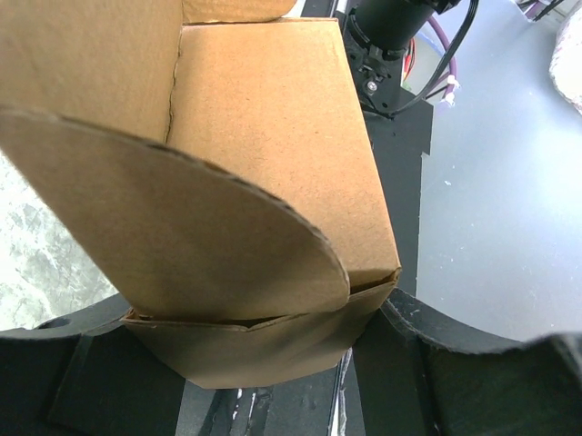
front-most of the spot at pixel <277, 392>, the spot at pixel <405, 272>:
spot at pixel <277, 392>
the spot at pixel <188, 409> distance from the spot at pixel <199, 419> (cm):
0.8
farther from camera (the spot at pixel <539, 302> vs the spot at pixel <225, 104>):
spot at pixel <539, 302>
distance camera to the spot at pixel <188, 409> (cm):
19.3
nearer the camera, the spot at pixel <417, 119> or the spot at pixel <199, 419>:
spot at pixel <199, 419>
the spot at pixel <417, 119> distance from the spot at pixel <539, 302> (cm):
20.3
